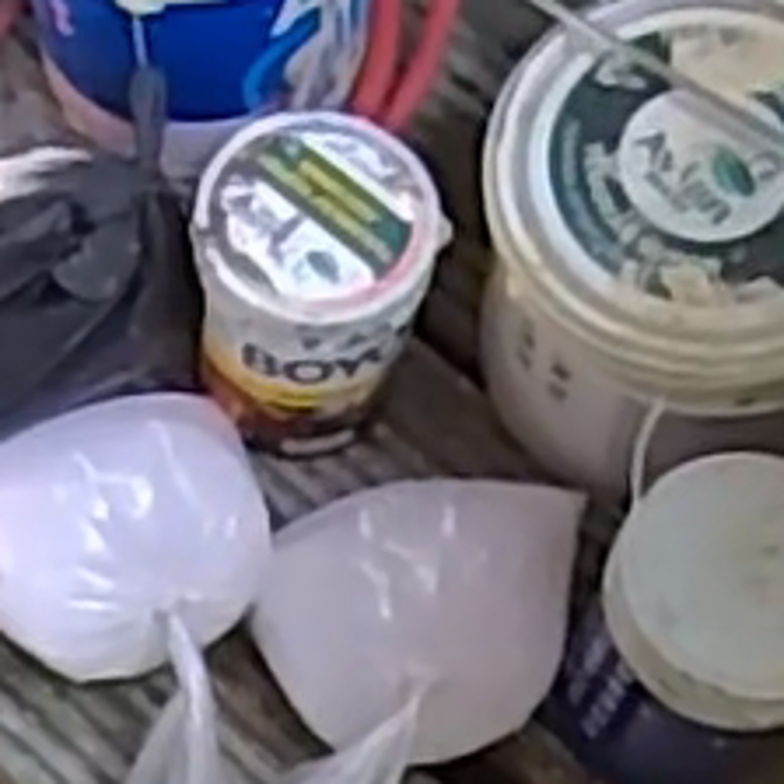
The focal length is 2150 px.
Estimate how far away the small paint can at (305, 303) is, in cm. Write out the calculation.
Opposite edges: (320, 111), (320, 452)
True size ≈ 16.0 cm
Apparent size = 452 - 111 = 341 px
Depth = focal length * true size / apparent size = 2150 * 16.0 / 341 = 100.9 cm
